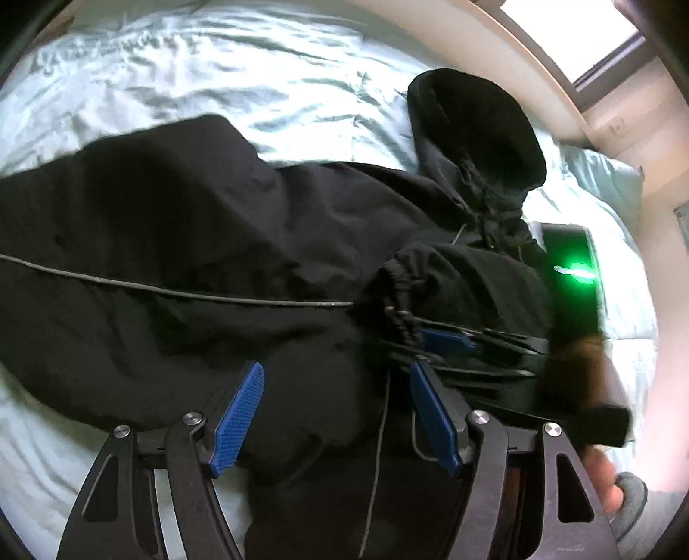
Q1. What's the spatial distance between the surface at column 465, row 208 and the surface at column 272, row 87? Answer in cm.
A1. 24.4 cm

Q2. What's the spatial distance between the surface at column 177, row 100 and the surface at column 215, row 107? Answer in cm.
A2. 4.2 cm

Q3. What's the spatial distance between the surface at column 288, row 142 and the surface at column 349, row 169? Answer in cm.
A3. 6.2 cm

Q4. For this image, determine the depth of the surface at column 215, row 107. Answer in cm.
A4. 18.0 cm

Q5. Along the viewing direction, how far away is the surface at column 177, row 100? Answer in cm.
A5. 16.2 cm

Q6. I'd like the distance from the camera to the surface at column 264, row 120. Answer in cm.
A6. 20.1 cm

